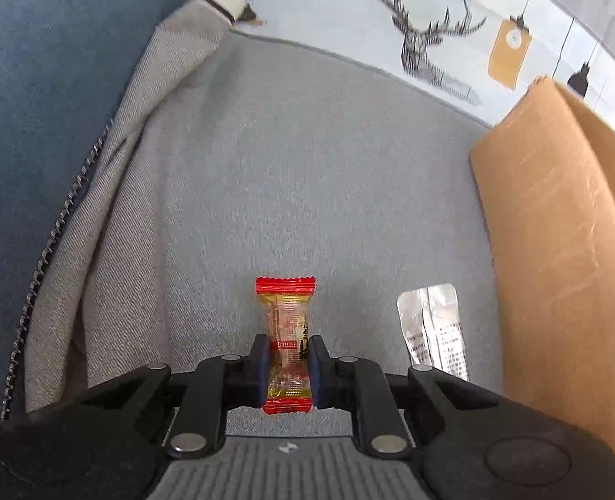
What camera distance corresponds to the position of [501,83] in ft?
1.39

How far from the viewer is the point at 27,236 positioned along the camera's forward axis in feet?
0.39

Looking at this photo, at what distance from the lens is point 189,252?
7.73 inches

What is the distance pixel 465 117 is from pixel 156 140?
1.125ft

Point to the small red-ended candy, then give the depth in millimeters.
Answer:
(286, 336), 150 millimeters

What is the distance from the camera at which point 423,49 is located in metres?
0.40

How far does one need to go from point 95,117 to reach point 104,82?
0.02 meters

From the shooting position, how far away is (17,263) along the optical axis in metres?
0.11

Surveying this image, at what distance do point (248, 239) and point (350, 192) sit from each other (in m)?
0.09

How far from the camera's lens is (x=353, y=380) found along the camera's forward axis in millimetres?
95

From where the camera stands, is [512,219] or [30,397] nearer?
[30,397]

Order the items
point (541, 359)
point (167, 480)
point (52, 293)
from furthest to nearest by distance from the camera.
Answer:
point (541, 359), point (52, 293), point (167, 480)

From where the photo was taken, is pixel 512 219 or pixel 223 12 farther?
pixel 512 219

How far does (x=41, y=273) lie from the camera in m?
0.13

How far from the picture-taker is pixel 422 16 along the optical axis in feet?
1.25

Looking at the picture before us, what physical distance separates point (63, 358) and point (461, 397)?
15.7 centimetres

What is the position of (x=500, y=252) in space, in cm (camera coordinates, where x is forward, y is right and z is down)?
(26.5, 16.9, 0.1)

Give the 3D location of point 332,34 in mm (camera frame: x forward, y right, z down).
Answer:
(352, 34, -261)
